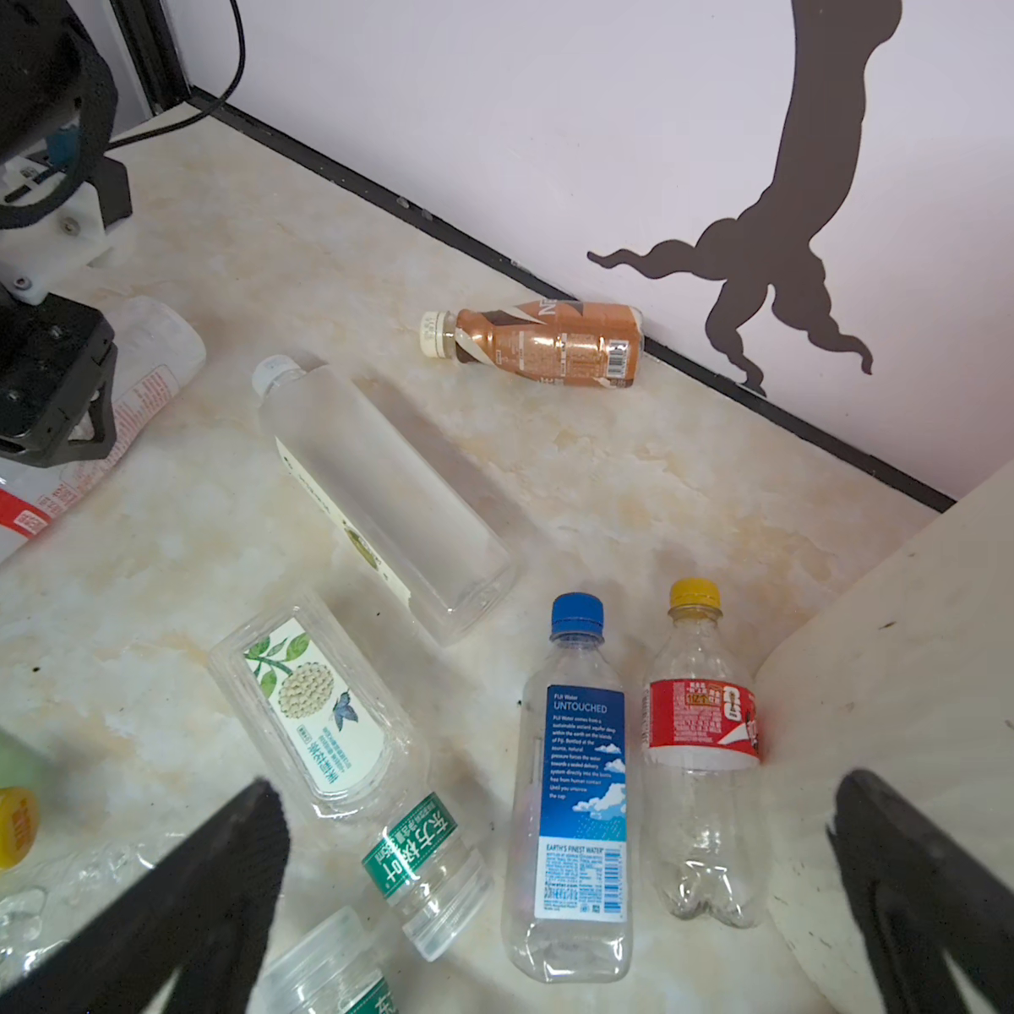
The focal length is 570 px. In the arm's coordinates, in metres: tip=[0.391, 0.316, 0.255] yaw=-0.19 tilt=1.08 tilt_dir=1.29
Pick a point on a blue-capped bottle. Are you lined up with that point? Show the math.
Blue-capped bottle: at (574, 702)
Going straight down, the gripper lands at: (479, 865)
Error right in the picture ≈ 0.042 m
Error up in the picture ≈ 0.063 m
Picture right, in the arm's axes = (cos(yaw), sin(yaw)) = (cos(-0.19), sin(-0.19)) = (0.982, -0.189)
Picture up, in the arm's axes = (-sin(yaw), cos(yaw)) = (0.189, 0.982)
Move = error right × picture right + error up × picture up = 0.042 × (0.982, -0.189) + 0.063 × (0.189, 0.982) = (0.053, 0.054) m
New position = tip + move = (0.391, 0.316) + (0.053, 0.054) = (0.444, 0.370) m
Length of the move = √(0.053² + 0.054²) = 0.076 m
Lined up (within 0.02 m)? 0.076 ≥ 0.02, so no
